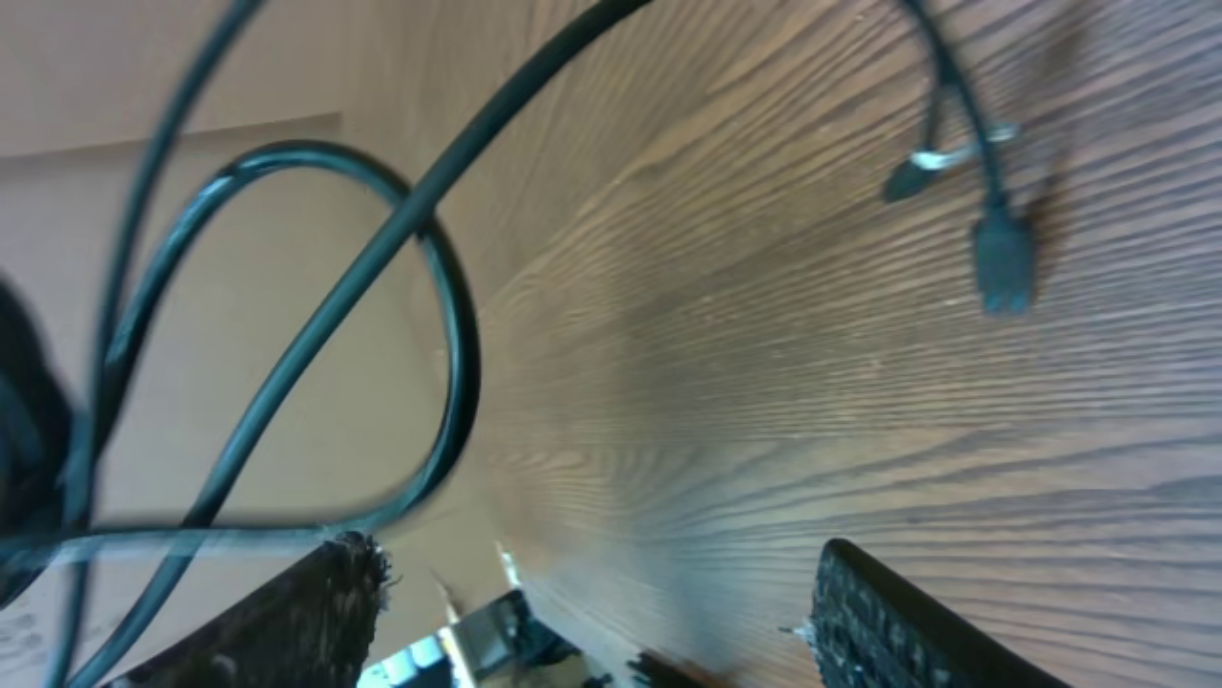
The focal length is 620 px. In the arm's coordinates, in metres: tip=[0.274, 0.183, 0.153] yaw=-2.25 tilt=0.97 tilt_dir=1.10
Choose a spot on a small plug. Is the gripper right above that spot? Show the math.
Small plug: pixel (1003, 237)
Going straight down, the gripper lands at: (1091, 276)
Error right in the picture: about -0.025 m
Error up in the picture: about 0.003 m
Picture right, in the arm's axes = (cos(yaw), sin(yaw)) = (cos(-2.25), sin(-2.25)) = (-0.628, -0.778)
Picture up, in the arm's axes = (-sin(yaw), cos(yaw)) = (0.778, -0.628)
Move = error right * picture right + error up * picture up = -0.025 * (-0.628, -0.778) + 0.003 * (0.778, -0.628) = (0.018, 0.018) m
New position = tip + move = (0.274, 0.183) + (0.018, 0.018) = (0.292, 0.201) m
Distance to move = sqrt(0.018^2 + 0.018^2) = 0.025 m
Lined up (within 0.02 m)? 0.025 >= 0.02, so no
